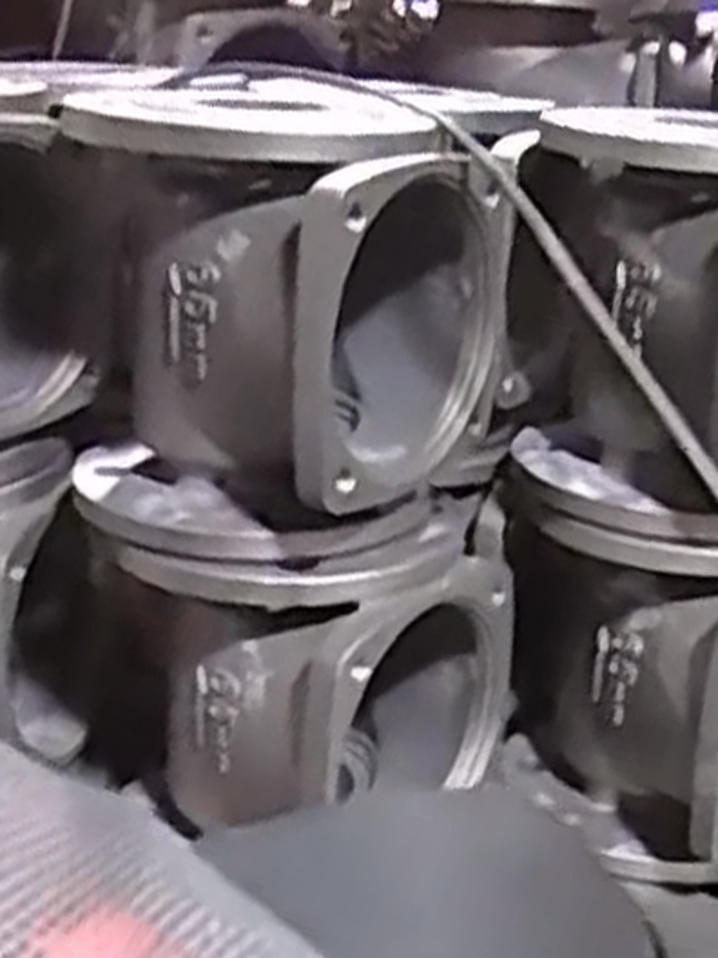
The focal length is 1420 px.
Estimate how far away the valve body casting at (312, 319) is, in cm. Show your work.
Endpoints: (284, 77), (284, 561)
Real size ~ 23.2 cm
Apparent size = 561 - 77 = 484 px
Depth = focal length * real size / apparent size = 1420 * 23.2 / 484 = 68.1 cm
